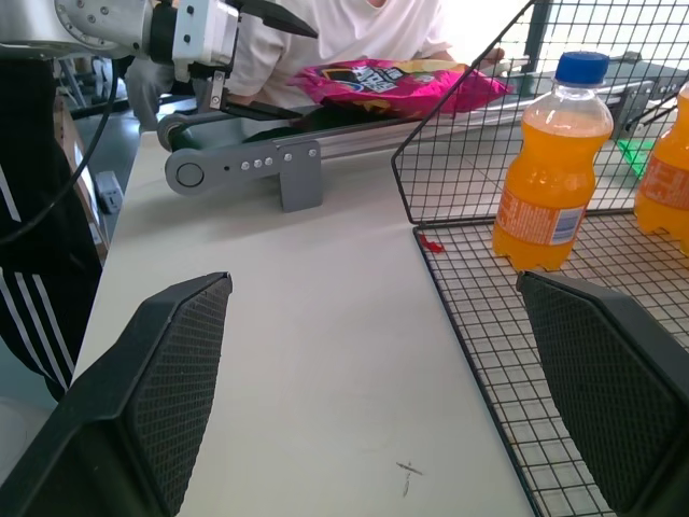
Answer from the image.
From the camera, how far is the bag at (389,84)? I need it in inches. 16.7 inches
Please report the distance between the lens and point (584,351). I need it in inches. 3.0 inches
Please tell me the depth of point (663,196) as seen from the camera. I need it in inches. 14.1 inches
